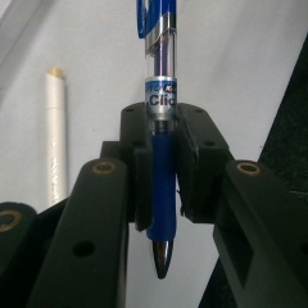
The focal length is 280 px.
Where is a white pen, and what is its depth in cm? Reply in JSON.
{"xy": [57, 135], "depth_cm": 18.2}
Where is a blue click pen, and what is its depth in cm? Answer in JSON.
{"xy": [162, 128], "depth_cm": 9.8}
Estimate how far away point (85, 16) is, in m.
0.203
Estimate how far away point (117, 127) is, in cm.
20.0
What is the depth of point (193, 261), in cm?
20.2
